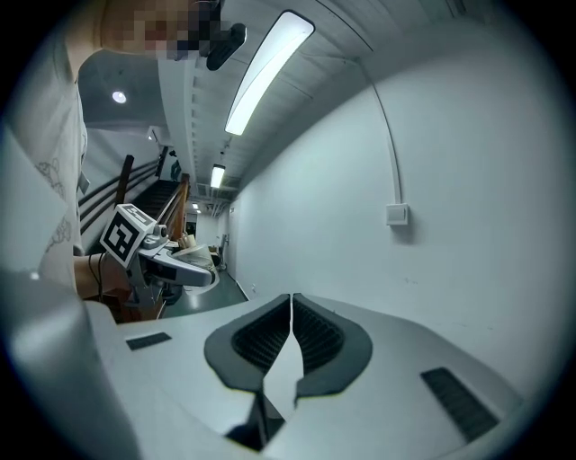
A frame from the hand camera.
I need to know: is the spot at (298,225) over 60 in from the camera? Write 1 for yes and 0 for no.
0
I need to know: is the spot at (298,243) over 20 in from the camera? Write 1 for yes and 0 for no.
1
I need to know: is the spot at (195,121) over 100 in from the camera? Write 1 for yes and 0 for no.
0
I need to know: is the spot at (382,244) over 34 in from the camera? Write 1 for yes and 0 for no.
0
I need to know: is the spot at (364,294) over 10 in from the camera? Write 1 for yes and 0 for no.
1
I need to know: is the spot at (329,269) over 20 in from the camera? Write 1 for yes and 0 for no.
1
